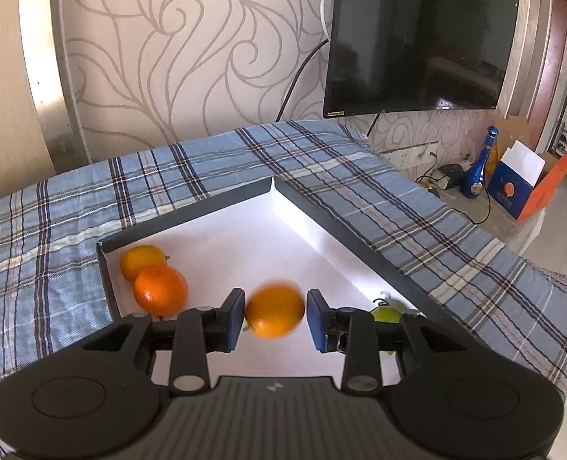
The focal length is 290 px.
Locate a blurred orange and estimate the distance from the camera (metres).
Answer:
(275,311), 0.131 metres

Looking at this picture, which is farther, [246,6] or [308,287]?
[246,6]

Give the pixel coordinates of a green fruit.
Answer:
(386, 315)

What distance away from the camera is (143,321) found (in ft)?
0.280

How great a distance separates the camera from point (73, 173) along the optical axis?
0.999ft

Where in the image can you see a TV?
[415, 48]

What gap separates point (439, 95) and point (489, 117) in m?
0.724

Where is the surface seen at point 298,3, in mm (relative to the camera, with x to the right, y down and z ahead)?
(31, -436, 440)

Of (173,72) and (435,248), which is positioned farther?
(173,72)

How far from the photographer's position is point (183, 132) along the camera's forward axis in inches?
20.12

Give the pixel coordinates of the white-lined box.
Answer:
[340, 225]

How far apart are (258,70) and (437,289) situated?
0.486 metres

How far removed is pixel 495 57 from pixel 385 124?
0.575 metres

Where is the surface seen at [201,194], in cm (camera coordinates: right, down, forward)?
(-9.1, -4.0, 31.8)

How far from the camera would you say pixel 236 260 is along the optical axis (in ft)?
0.796

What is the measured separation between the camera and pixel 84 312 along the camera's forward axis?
193mm

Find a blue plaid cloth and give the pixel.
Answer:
(61, 225)

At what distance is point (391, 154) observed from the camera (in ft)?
2.833

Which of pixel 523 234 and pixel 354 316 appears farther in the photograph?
pixel 523 234

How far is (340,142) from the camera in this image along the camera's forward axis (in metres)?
0.422

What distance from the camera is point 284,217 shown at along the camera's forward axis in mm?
277

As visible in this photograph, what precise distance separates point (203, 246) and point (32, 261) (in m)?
0.194
